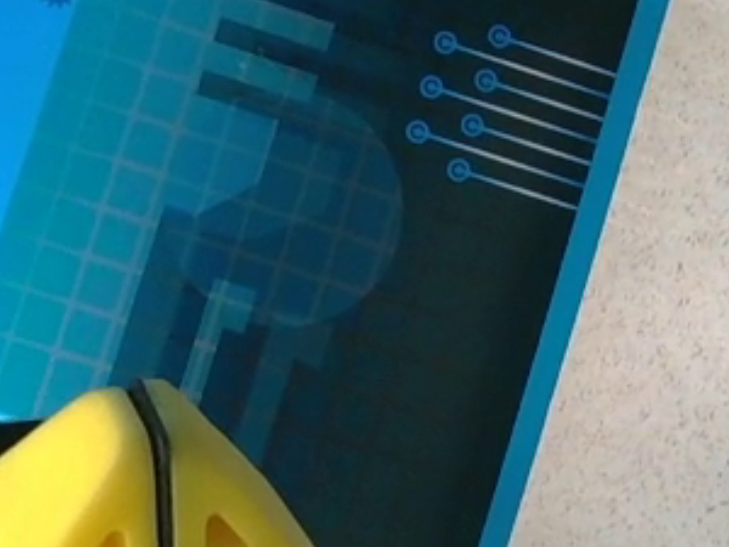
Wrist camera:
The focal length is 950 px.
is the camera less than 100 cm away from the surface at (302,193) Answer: Yes.
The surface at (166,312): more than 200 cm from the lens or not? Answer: No.
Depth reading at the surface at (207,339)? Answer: 70.5 cm.
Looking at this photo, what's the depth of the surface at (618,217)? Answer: 66.5 cm.
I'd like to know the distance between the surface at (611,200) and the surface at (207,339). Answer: 31.5 cm.
